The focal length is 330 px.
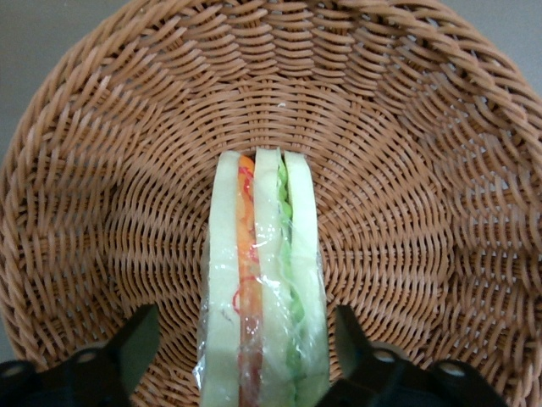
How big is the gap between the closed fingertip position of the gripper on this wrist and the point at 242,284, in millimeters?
33

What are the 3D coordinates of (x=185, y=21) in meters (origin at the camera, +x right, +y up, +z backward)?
(-0.042, 0.089, -0.156)

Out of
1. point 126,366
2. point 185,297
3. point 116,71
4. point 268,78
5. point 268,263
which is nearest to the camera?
point 126,366

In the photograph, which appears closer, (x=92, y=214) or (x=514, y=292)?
(x=514, y=292)

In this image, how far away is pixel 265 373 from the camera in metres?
0.129

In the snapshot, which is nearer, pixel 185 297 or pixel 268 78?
pixel 268 78

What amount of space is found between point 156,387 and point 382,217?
0.179 m

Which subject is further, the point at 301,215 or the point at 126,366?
the point at 301,215

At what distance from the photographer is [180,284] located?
212 mm

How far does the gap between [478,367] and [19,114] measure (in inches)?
12.38

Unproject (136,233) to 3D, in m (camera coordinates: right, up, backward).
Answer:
(-0.085, -0.016, -0.205)

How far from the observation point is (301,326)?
134 mm

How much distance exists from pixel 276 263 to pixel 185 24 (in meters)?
0.121

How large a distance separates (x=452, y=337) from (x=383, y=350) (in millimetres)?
110

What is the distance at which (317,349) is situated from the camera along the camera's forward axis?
5.28 inches

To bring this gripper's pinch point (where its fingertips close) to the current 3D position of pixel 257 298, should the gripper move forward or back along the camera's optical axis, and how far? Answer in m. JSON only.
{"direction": "back", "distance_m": 0.029}

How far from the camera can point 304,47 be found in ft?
0.555

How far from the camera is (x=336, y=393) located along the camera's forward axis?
8.4 cm

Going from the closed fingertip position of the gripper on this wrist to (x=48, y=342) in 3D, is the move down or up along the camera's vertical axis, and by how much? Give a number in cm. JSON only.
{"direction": "down", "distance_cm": 2.3}

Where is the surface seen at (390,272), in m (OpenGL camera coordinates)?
(0.069, -0.038, -0.194)

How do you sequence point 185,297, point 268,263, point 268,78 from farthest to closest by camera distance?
point 185,297 > point 268,78 > point 268,263

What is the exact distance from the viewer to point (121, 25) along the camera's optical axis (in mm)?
150

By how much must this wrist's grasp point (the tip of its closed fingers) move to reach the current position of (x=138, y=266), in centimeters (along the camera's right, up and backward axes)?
(-7.4, 1.5, -4.6)

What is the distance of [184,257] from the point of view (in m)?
0.208

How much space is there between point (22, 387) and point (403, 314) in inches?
7.27

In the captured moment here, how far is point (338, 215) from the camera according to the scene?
19.2 centimetres

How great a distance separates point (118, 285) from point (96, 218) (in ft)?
0.150
